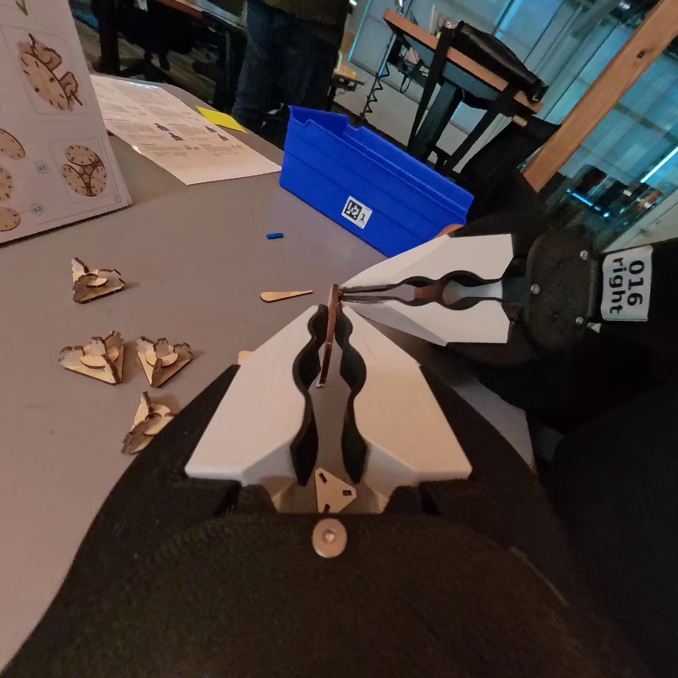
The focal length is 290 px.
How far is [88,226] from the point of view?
0.24 m

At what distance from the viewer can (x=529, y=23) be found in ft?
13.90

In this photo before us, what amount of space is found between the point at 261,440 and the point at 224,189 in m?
0.40

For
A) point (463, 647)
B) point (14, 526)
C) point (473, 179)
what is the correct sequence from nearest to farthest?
point (463, 647) < point (14, 526) < point (473, 179)

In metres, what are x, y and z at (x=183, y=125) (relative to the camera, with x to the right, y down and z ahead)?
(-0.243, -0.334, 0.455)

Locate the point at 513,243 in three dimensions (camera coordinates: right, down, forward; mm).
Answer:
(99, -54, 168)

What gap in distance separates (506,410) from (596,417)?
2.98 inches

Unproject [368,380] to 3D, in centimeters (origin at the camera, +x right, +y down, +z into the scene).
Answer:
(0.9, 1.3, 8.9)

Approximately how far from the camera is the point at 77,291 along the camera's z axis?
0.605 feet

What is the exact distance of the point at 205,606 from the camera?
43 mm

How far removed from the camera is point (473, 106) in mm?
1764

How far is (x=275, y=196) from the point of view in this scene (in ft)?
1.39

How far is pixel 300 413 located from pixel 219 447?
0.068ft

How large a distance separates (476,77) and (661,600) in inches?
65.15

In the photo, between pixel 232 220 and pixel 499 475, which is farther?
pixel 232 220

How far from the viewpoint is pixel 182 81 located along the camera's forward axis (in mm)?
2536

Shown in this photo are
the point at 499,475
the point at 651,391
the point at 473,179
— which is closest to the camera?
the point at 499,475

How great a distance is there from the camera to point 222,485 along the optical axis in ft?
0.20

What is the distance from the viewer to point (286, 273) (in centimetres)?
31.2

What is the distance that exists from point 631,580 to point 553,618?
0.687ft

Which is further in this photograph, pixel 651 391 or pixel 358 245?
pixel 358 245

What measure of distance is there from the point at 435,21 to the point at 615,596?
8.980ft

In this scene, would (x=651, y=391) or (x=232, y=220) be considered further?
(x=232, y=220)
